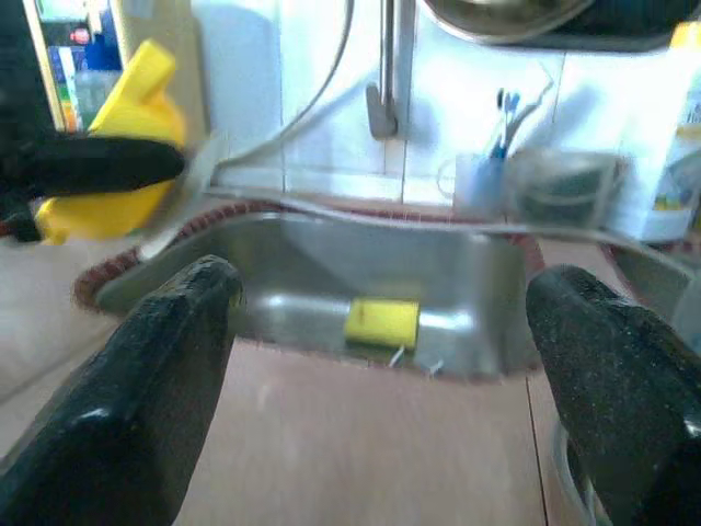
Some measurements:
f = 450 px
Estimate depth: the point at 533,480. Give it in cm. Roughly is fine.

approximately 20 cm

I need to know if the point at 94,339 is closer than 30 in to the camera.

yes

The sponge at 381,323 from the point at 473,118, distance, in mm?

approximately 303 mm

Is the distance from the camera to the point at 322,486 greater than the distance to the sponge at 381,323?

no

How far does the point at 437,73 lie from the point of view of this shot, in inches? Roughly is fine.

approximately 23 in

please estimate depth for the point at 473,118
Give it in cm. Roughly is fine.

approximately 60 cm

